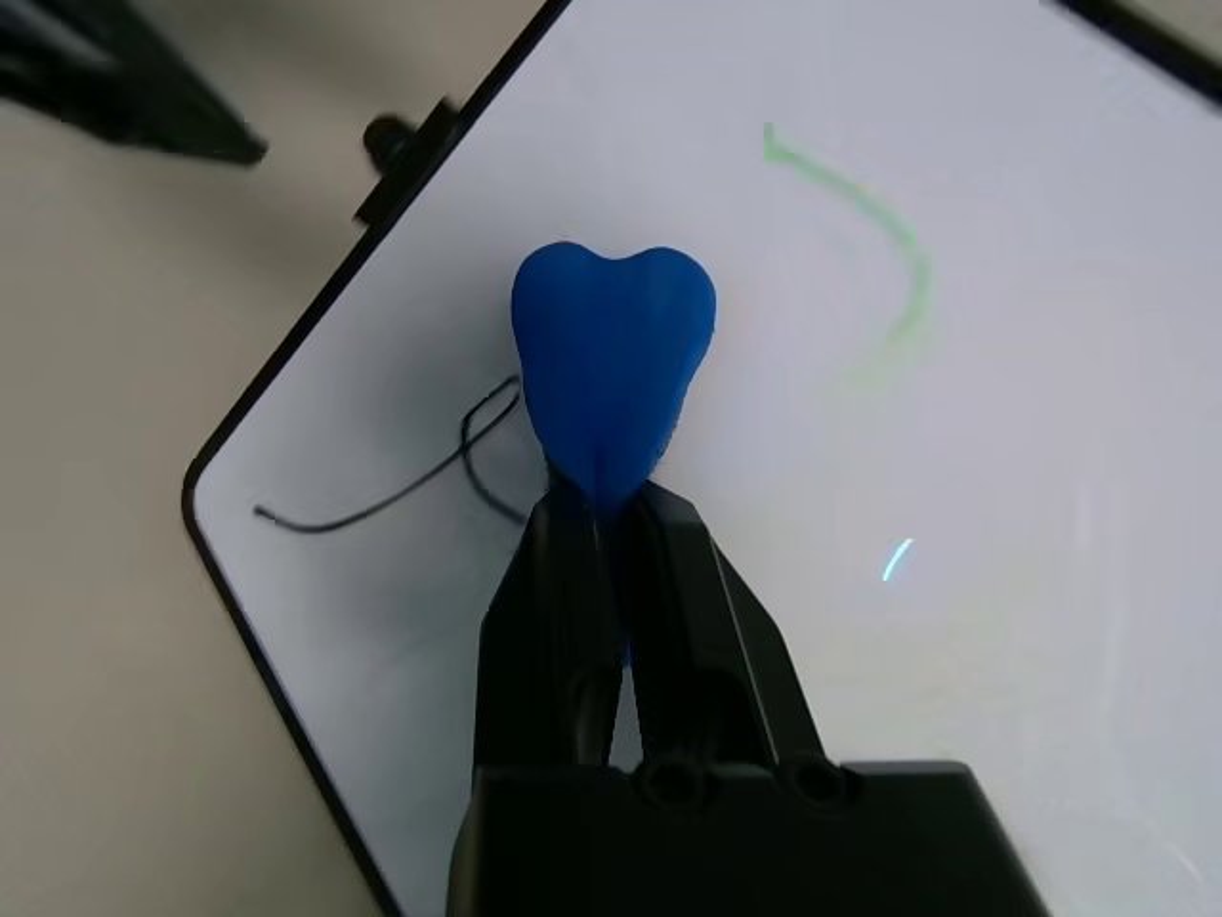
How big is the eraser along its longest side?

0.041 meters.

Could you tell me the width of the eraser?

0.027 meters.

